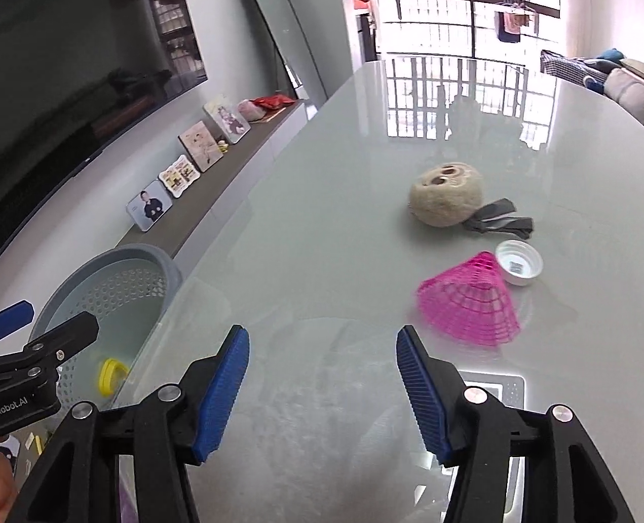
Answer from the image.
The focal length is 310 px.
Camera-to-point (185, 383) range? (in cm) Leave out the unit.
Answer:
8
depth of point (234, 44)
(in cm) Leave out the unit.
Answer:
138
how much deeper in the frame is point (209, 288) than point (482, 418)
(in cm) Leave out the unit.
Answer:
18
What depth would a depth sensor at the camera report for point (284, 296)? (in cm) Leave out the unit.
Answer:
23
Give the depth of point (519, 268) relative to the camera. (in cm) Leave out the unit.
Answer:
21
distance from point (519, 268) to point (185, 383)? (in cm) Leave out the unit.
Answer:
23
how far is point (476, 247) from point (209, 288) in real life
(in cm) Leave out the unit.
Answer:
22
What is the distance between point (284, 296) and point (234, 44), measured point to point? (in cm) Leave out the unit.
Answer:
174
